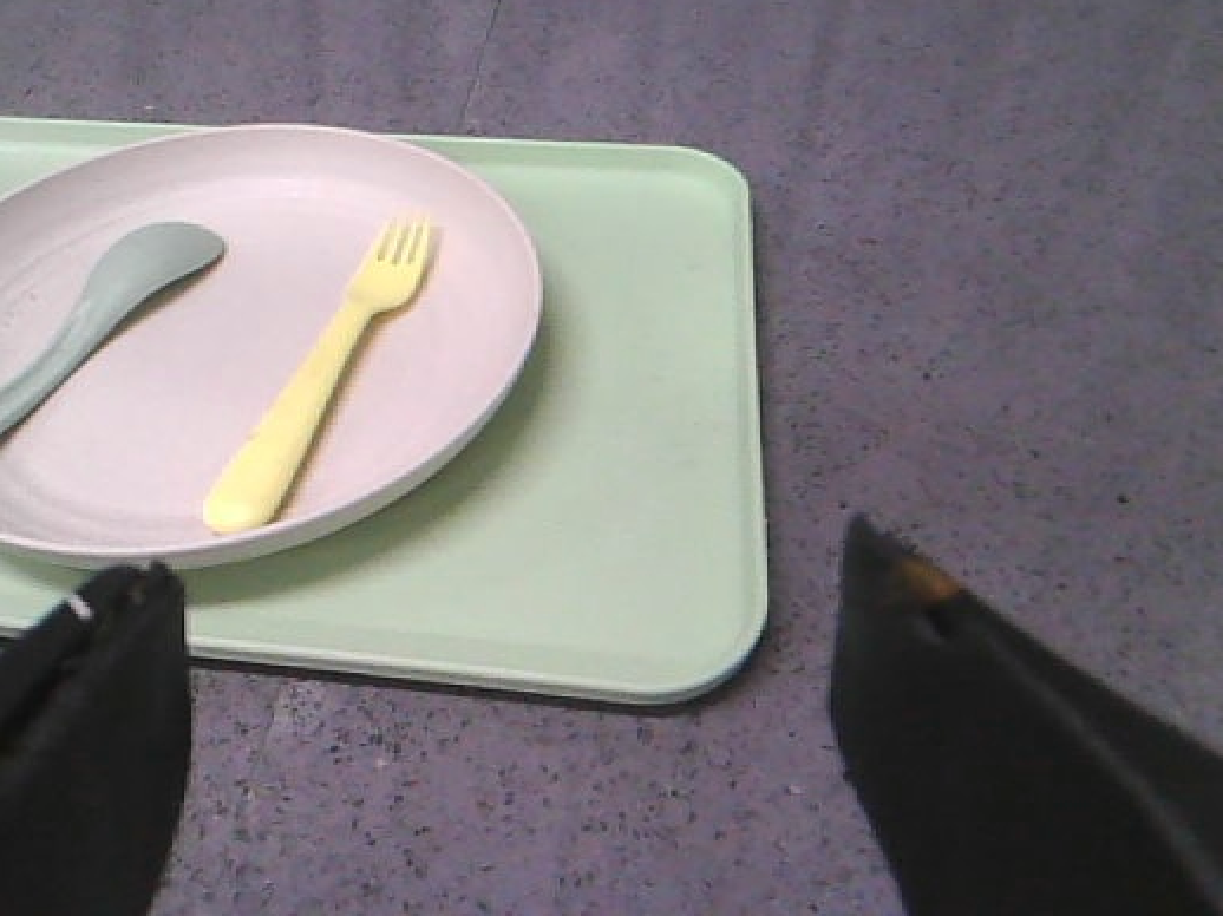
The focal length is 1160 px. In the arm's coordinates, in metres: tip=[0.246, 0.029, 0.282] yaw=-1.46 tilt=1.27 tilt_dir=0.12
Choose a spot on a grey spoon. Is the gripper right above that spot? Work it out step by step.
Grey spoon: pixel (152, 256)
Spot straight below the gripper: below the image
Error right in the image ≈ -0.135 m
Error up in the image ≈ 0.285 m
Image right, in the arm's axes = (cos(yaw), sin(yaw)) = (cos(-1.46), sin(-1.46)) = (0.111, -0.994)
Image up, in the arm's axes = (-sin(yaw), cos(yaw)) = (0.994, 0.111)
Move = error right × image right + error up × image up = -0.135 × (0.111, -0.994) + 0.285 × (0.994, 0.111) = (0.268, 0.166) m
New position = tip + move = (0.246, 0.029) + (0.268, 0.166) = (0.514, 0.195) m
Distance to move = √(0.268² + 0.166²) = 0.315 m
Lined up (within 0.02 m)? 0.315 ≥ 0.02, so no
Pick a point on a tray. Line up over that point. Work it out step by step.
Tray: pixel (577, 560)
Spot straight below the gripper: below the image
Error right in the image ≈ 0.012 m
Error up in the image ≈ 0.150 m
Image right, in the arm's axes = (cos(yaw), sin(yaw)) = (cos(-1.46), sin(-1.46)) = (0.111, -0.994)
Image up, in the arm's axes = (-sin(yaw), cos(yaw)) = (0.994, 0.111)
Move = error right × image right + error up × image up = 0.012 × (0.111, -0.994) + 0.150 × (0.994, 0.111) = (0.150, 0.005) m
New position = tip + move = (0.246, 0.029) + (0.150, 0.005) = (0.396, 0.034) m
Distance to move = √(0.150² + 0.005²) = 0.150 m
Already lined up (within 0.02 m)? 0.150 ≥ 0.02, so no
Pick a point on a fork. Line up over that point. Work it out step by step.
Fork: pixel (246, 492)
Spot straight below the gripper: below the image
Error right in the image ≈ -0.085 m
Error up in the image ≈ 0.170 m
Image right, in the arm's axes = (cos(yaw), sin(yaw)) = (cos(-1.46), sin(-1.46)) = (0.111, -0.994)
Image up, in the arm's axes = (-sin(yaw), cos(yaw)) = (0.994, 0.111)
Move = error right × image right + error up × image up = -0.085 × (0.111, -0.994) + 0.170 × (0.994, 0.111) = (0.160, 0.103) m
New position = tip + move = (0.246, 0.029) + (0.160, 0.103) = (0.406, 0.132) m
Distance to move = √(0.160² + 0.103²) = 0.190 m
Already lined up (within 0.02 m)? 0.190 ≥ 0.02, so no
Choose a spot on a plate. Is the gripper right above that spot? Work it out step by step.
Plate: pixel (100, 480)
Spot straight below the gripper: below the image
Error right in the image ≈ -0.135 m
Error up in the image ≈ 0.188 m
Image right, in the arm's axes = (cos(yaw), sin(yaw)) = (cos(-1.46), sin(-1.46)) = (0.111, -0.994)
Image up, in the arm's axes = (-sin(yaw), cos(yaw)) = (0.994, 0.111)
Move = error right × image right + error up × image up = -0.135 × (0.111, -0.994) + 0.188 × (0.994, 0.111) = (0.172, 0.155) m
New position = tip + move = (0.246, 0.029) + (0.172, 0.155) = (0.418, 0.184) m
Distance to move = √(0.172² + 0.155²) = 0.232 m
Lined up (within 0.02 m)? 0.232 ≥ 0.02, so no
